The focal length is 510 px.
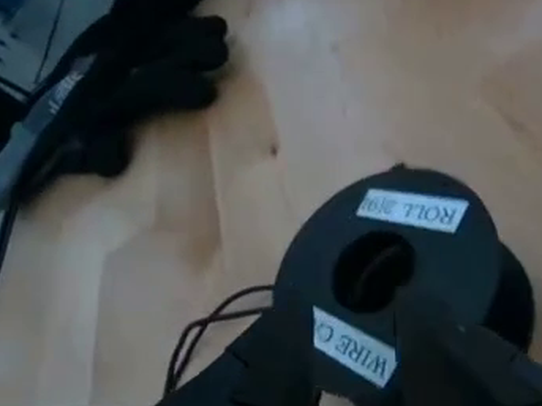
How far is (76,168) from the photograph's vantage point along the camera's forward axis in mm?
383

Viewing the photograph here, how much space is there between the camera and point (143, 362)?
228mm

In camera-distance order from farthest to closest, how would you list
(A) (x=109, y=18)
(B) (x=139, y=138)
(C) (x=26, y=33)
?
(C) (x=26, y=33)
(A) (x=109, y=18)
(B) (x=139, y=138)

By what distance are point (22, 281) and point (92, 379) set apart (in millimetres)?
136

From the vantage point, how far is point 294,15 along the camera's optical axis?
31.7cm

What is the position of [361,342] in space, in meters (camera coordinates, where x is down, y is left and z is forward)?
(0.034, -0.022, 0.123)

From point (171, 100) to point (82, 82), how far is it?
0.283 ft

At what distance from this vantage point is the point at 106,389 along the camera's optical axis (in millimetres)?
233

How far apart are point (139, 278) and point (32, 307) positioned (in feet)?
0.329

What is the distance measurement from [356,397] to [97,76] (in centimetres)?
33.0

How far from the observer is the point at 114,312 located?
0.861ft

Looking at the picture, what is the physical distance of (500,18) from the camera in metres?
0.206

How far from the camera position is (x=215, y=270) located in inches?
9.08

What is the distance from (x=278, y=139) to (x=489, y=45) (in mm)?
105

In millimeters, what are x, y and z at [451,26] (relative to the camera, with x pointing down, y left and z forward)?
(-78, -79, 222)

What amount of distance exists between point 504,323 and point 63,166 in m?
0.353

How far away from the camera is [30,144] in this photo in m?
0.400

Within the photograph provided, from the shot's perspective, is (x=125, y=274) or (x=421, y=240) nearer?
(x=421, y=240)

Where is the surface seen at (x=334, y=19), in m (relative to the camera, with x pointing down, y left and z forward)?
(-0.102, -0.036, 0.286)

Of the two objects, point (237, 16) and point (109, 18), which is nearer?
point (237, 16)

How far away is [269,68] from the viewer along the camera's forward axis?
0.987ft

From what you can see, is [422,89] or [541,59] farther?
[422,89]

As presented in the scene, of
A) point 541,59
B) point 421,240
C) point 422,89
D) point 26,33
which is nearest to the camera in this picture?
point 421,240
